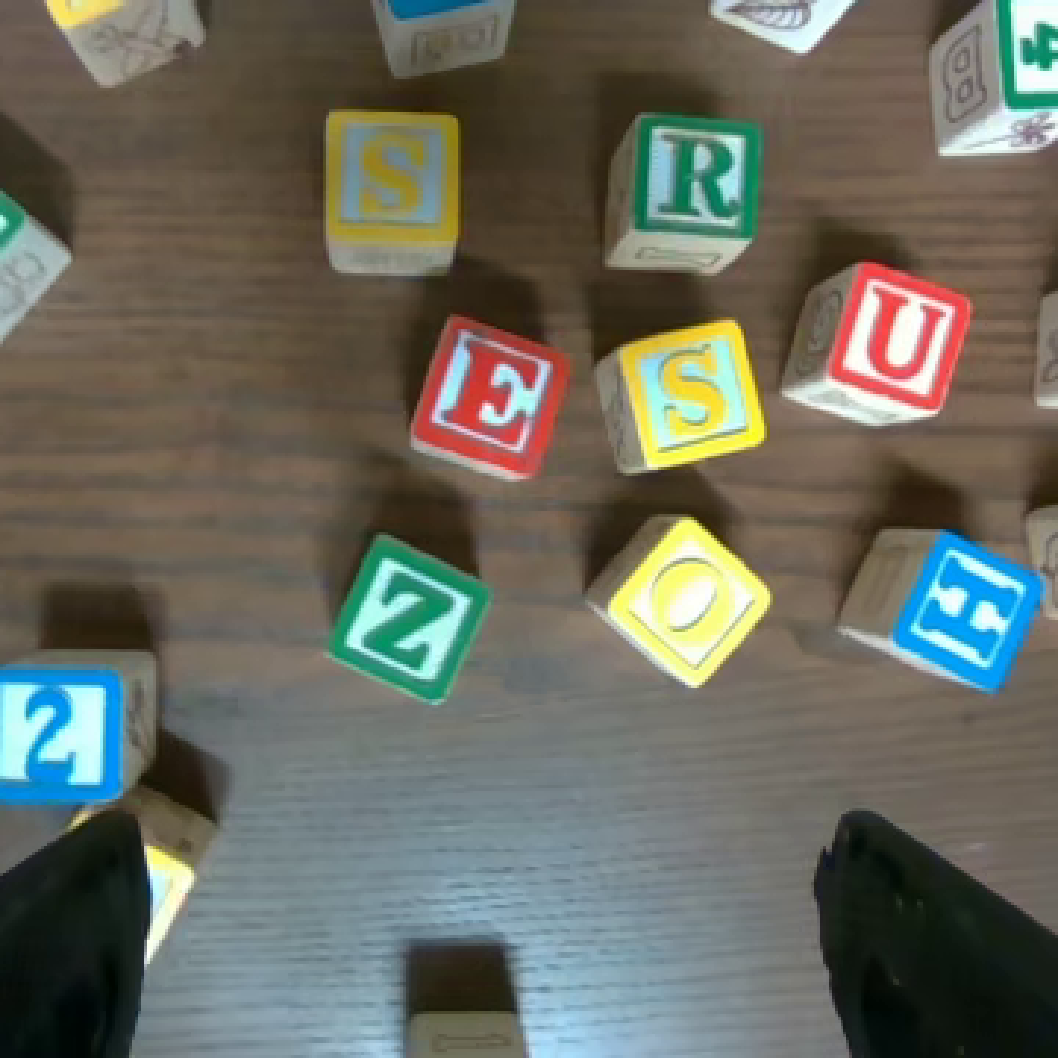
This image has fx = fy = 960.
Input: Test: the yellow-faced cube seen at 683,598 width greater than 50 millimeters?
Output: no
